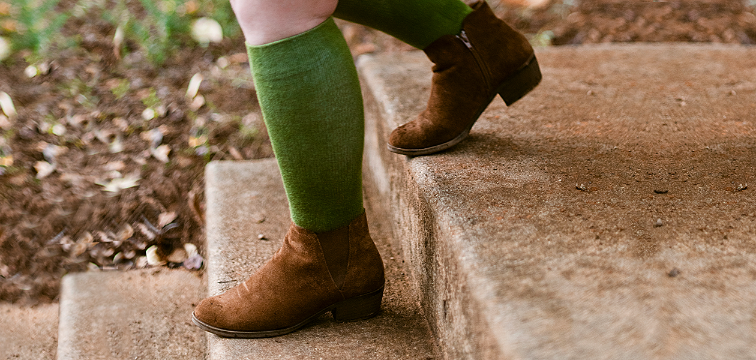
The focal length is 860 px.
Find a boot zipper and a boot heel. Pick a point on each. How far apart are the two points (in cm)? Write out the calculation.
Boot zipper: pixel (476, 57), depth: about 124.4 cm
Boot heel: pixel (358, 307), depth: about 119.0 cm
Gap in the image plane: about 39.2 cm
Depth gap = 124.4 - 119.0 = 5.4 cm
Distance = sqrt(gap in the image plane^2 + depth gap^2) = sqrt(39.2^2 + 5.4^2) = 39.6 cm
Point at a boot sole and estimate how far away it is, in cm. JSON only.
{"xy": [336, 309], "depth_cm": 118.8}
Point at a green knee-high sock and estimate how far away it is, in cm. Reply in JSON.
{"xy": [314, 124], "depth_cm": 104.0}
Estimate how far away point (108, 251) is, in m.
1.65
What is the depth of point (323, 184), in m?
1.07
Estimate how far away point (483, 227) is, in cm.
107.6
